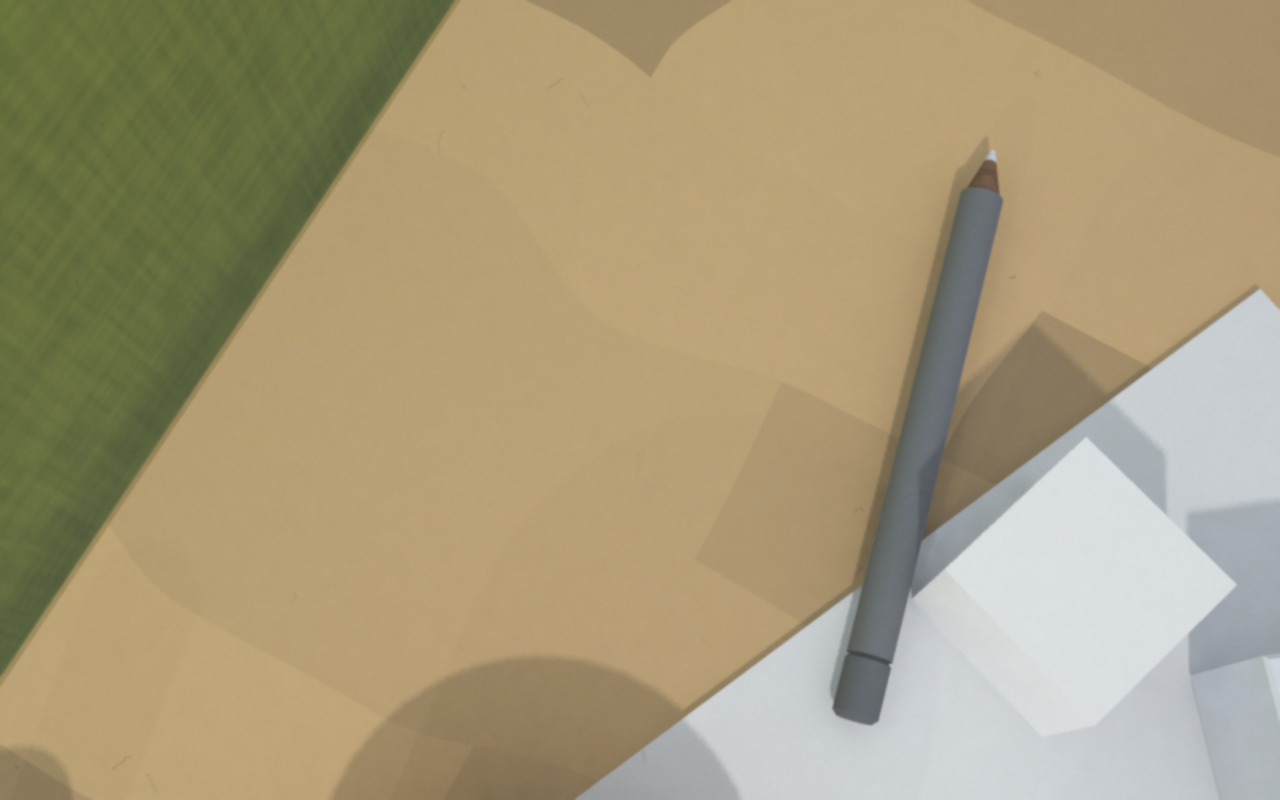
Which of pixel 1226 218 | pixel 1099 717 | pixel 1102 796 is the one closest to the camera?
pixel 1099 717

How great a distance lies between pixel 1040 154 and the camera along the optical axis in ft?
1.043

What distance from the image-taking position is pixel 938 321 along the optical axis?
0.297 meters

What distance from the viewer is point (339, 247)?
0.314 m

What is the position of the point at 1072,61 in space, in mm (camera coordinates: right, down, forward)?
(96, -75, 324)

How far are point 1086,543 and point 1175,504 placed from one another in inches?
1.91

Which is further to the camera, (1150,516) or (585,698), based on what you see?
(585,698)

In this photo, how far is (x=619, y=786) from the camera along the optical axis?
0.919 feet

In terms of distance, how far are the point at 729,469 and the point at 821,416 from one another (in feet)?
0.073

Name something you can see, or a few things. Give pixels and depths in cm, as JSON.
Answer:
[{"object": "cube", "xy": [1074, 593], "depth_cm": 25.3}]

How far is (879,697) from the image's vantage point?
0.277 m

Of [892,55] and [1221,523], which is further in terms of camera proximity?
[892,55]

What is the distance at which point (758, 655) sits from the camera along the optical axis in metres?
0.289

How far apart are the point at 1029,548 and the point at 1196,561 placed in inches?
1.14

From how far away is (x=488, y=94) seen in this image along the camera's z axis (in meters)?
0.324

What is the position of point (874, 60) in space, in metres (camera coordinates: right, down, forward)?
(0.052, -0.076, 0.325)

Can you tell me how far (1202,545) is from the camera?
291 mm
